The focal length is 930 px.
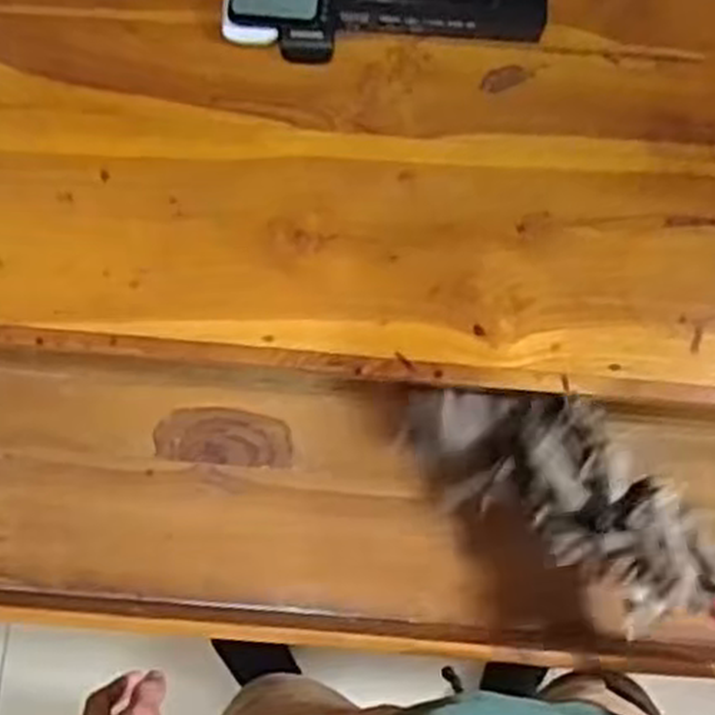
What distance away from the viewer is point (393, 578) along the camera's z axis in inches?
33.42

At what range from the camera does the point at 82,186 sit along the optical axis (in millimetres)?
755

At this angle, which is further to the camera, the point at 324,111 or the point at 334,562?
the point at 334,562

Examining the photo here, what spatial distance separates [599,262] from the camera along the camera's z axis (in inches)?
29.29

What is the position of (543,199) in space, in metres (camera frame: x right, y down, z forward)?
(0.150, -0.127, 0.745)

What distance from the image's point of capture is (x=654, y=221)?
2.435 ft

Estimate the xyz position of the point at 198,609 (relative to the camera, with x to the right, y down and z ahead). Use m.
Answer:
(-0.141, 0.223, 0.844)

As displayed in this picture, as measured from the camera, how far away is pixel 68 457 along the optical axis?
0.850 meters

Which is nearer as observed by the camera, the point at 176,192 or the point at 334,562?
the point at 176,192

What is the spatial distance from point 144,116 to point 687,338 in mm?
475

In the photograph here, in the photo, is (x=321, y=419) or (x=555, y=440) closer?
(x=555, y=440)

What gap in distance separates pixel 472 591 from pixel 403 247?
1.039 feet

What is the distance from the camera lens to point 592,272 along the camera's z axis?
0.744 metres

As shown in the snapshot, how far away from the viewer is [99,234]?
75.1cm

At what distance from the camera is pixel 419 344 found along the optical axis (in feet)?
2.430

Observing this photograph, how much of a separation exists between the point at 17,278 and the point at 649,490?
53.0cm

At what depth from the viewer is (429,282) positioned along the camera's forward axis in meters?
0.747

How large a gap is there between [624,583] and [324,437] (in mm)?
287

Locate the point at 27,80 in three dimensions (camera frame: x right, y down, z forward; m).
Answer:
(-0.272, -0.229, 0.766)

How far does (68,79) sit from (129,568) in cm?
42.7

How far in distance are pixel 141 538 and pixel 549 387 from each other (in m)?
0.389
